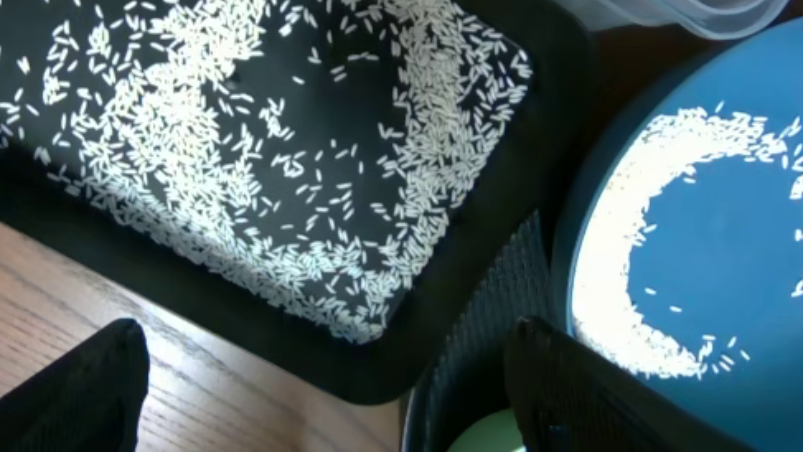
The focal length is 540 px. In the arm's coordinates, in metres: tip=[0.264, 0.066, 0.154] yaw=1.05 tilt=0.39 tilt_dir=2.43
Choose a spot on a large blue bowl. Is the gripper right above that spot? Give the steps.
Large blue bowl: at (723, 261)
Where the gripper would land: (301, 200)
Gap right in the picture ≈ 0.211 m
Gap up in the picture ≈ -0.031 m
Picture right, in the arm's axes = (cos(yaw), sin(yaw)) = (cos(1.05), sin(1.05)) = (0.498, 0.867)
Picture up, in the arm's axes = (-sin(yaw), cos(yaw)) = (-0.867, 0.498)
Move = gap right × picture right + gap up × picture up = 0.211 × (0.498, 0.867) + (-0.031) × (-0.867, 0.498) = (0.132, 0.167) m
New position = tip + move = (0.264, 0.066) + (0.132, 0.167) = (0.396, 0.233) m
Distance to move = √(0.132² + 0.167²) = 0.213 m
Lined up (within 0.02 m)? 0.213 ≥ 0.02, so no
